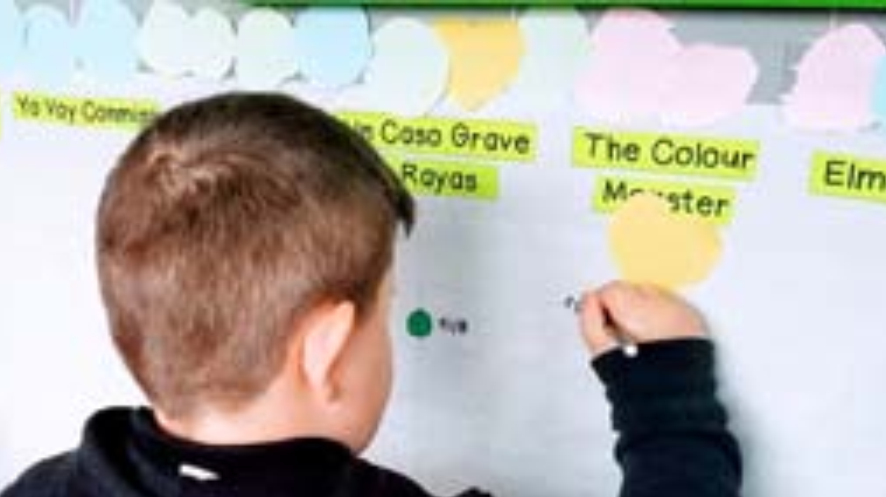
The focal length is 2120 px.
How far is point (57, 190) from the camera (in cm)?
203.4
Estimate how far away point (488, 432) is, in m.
1.80
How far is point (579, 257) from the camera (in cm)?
168.4
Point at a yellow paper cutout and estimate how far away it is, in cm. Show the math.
Location: (663, 243)
Edge pixels: (611, 225), (716, 260)
Apparent size = √((716 − 611)² + (260 − 225)²) = 111 px
Actual size ≈ 8.5 cm
Distance from the camera = focal length × actual size / apparent size = 2120 × 8.5 / 111 = 162.3 cm
